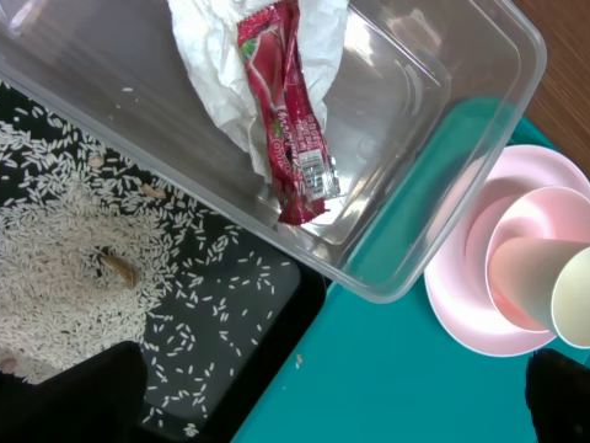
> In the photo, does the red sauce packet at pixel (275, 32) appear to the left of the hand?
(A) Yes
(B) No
(A)
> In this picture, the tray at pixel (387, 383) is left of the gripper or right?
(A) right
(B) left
(A)
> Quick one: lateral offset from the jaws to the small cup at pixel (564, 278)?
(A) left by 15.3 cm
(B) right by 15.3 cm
(B)
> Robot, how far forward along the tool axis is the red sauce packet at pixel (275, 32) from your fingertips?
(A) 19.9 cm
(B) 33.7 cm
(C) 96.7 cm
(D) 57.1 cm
(A)
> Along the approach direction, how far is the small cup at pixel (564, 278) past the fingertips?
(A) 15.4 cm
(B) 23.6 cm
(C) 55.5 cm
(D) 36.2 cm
(A)
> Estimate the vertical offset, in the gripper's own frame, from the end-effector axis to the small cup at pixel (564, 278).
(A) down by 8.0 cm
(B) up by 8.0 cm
(A)
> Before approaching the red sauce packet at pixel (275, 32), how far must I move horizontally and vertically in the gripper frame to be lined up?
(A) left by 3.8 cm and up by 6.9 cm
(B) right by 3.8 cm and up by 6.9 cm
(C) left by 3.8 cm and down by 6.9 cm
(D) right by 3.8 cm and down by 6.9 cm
(A)
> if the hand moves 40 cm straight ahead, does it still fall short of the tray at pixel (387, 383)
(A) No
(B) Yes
(A)
